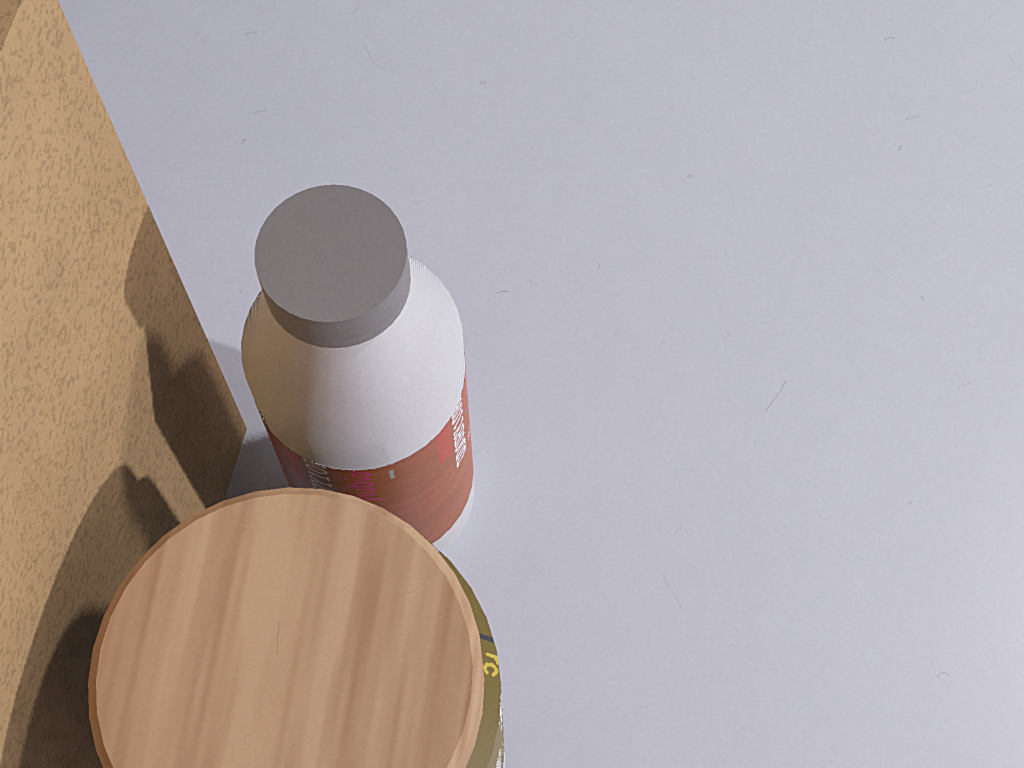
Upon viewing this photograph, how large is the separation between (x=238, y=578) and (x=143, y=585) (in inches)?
0.74

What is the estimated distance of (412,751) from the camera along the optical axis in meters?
0.319

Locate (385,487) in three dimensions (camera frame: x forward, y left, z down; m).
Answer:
(0.387, 0.029, 0.024)

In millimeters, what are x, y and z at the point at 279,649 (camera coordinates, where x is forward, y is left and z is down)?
(326, 46, 52)

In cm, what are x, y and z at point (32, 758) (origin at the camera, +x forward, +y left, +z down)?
(35.2, 10.1, 7.9)

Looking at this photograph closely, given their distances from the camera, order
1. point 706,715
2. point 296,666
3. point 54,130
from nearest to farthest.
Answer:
point 54,130, point 296,666, point 706,715

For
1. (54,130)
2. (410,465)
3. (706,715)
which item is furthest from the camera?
(706,715)

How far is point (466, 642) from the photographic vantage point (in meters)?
0.327

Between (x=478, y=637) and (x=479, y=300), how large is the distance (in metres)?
0.174

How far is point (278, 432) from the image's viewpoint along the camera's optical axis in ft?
1.210

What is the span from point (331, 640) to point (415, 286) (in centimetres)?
7.6

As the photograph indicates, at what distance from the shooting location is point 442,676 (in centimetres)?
32.4

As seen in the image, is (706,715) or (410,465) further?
(706,715)

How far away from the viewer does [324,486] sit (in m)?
0.389

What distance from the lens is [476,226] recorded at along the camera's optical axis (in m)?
0.495

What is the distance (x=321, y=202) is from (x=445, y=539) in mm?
144

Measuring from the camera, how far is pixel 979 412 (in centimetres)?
47.3

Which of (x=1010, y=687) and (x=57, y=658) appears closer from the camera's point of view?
(x=57, y=658)

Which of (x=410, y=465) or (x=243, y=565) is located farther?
(x=410, y=465)

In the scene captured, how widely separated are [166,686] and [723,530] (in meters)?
0.187

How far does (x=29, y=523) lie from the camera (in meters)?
0.319

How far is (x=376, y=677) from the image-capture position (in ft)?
1.063

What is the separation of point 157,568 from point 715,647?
0.572 ft
